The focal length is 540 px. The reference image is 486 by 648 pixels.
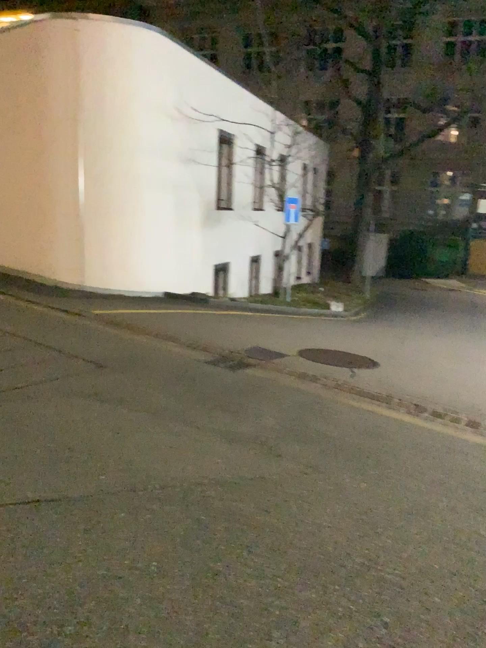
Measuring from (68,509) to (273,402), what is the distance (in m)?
2.29

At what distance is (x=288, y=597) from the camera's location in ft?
7.70

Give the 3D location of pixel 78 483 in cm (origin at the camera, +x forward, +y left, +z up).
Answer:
(312, 95, -97)

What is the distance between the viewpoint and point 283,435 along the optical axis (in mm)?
4086

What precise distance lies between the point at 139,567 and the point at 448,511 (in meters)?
1.83

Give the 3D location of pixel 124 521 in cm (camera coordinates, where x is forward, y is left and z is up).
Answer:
(279, 61, -106)

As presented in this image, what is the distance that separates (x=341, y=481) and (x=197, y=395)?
1.76 metres

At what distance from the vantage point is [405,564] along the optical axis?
265 centimetres

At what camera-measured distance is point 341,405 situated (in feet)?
15.9

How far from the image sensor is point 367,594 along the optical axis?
242 centimetres

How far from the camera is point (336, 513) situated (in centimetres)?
305

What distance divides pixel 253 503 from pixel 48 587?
119 cm

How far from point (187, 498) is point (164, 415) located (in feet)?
4.21

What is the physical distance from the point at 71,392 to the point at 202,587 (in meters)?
2.62

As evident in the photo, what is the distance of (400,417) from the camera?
464 cm

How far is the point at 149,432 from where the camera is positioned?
3926 mm

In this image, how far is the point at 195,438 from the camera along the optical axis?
12.8 ft

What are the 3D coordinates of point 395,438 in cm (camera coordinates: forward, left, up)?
(420, -119, -94)
